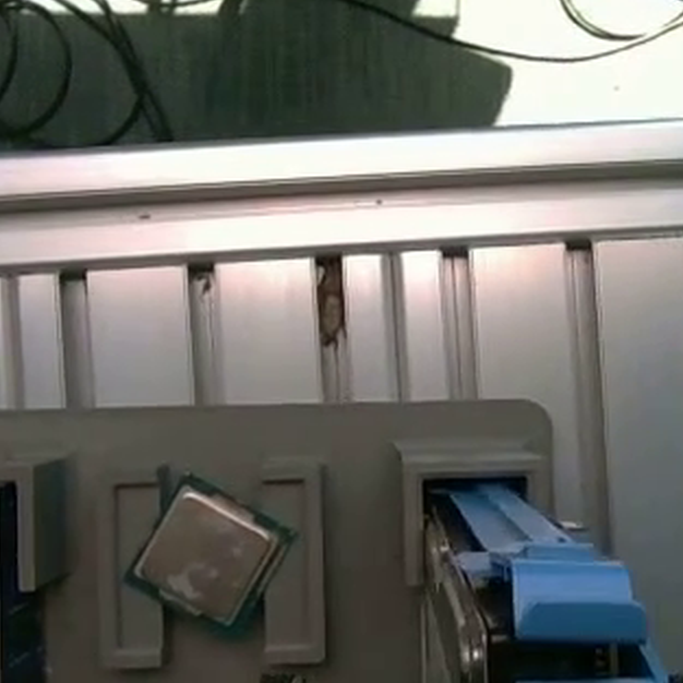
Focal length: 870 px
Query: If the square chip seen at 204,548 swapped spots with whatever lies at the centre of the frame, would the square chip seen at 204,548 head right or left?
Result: right
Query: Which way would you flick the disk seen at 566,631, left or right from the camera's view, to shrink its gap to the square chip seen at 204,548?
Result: left
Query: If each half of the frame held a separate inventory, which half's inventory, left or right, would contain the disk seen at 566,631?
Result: right
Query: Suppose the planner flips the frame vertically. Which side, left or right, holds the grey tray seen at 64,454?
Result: left
